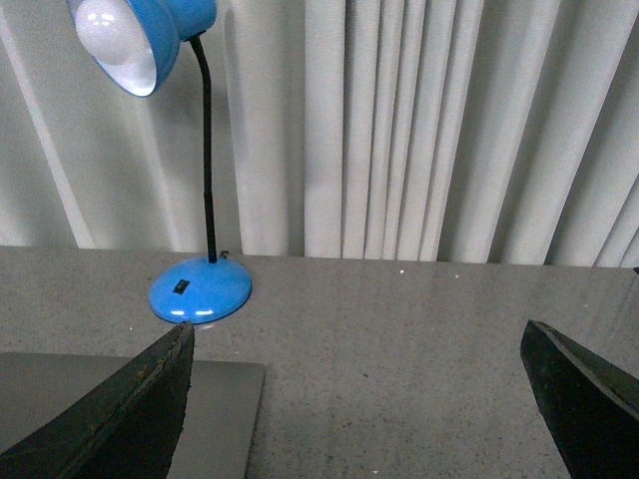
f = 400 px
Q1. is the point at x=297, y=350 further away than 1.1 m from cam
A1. no

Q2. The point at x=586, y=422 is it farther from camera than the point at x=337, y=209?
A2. no

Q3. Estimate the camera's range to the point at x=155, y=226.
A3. about 0.675 m

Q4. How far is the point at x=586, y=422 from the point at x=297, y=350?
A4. about 0.405 m

